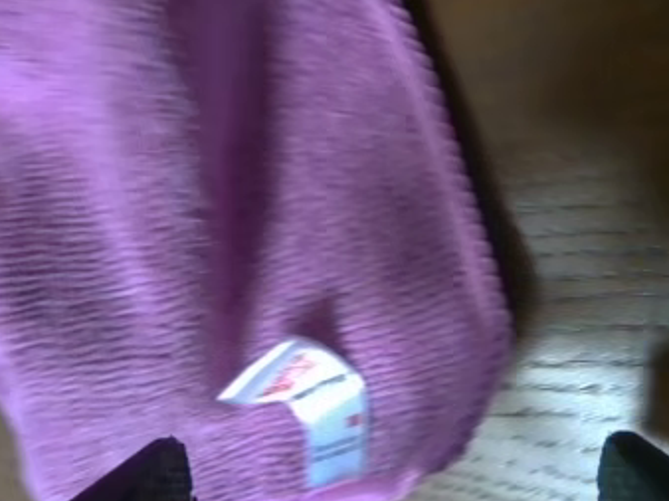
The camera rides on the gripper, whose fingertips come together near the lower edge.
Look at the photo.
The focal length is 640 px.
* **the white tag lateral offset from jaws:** 0.7 in to the left
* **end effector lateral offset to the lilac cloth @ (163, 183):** 1.5 in to the left
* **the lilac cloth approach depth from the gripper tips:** 1.3 in
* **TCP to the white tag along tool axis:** 1.4 in
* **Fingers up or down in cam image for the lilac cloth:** up
